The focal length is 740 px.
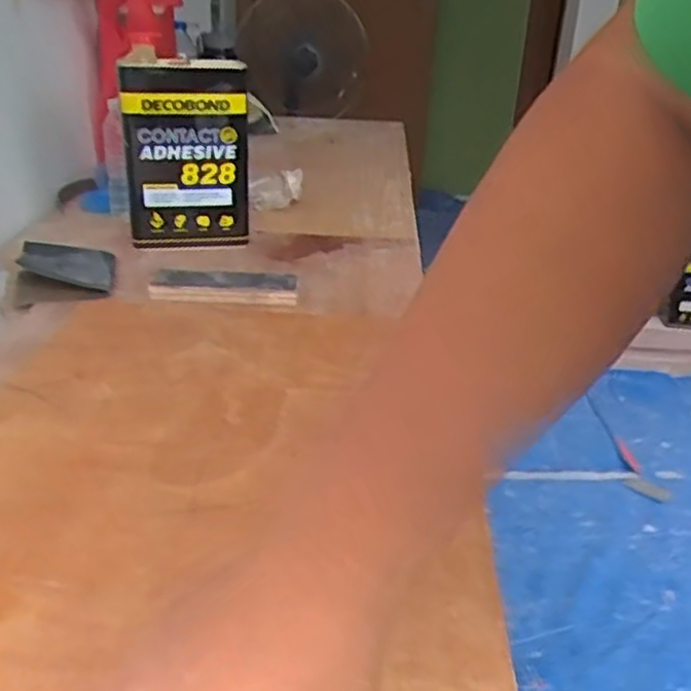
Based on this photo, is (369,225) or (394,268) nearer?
(394,268)

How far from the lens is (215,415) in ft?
2.028

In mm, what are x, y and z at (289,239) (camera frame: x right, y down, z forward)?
(-86, -164, 1137)

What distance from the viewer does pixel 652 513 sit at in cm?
157.1

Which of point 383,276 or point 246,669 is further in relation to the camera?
point 383,276

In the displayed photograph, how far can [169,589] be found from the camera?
43.3cm

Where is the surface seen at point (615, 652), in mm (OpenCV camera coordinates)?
(454, 516, 1240)

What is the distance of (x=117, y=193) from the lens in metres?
1.227

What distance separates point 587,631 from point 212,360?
92.4 cm

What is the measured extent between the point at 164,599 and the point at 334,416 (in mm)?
223

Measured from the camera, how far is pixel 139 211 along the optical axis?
3.434 feet

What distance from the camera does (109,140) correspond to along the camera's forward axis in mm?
1169

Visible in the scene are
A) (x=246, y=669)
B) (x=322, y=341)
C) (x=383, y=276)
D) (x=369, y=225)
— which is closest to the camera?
(x=246, y=669)

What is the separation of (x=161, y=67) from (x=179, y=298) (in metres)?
0.346

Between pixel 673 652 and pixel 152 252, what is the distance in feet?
3.513

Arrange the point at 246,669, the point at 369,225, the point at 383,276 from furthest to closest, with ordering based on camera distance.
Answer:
the point at 369,225 → the point at 383,276 → the point at 246,669

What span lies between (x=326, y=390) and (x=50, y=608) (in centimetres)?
30.0

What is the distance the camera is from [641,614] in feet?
4.321

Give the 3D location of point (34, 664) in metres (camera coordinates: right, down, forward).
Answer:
(-0.164, 0.169, 0.389)

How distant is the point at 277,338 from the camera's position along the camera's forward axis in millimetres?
768

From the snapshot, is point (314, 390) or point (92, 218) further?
point (92, 218)

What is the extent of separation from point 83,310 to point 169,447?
31.1 centimetres

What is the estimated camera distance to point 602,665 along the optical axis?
3.973 feet
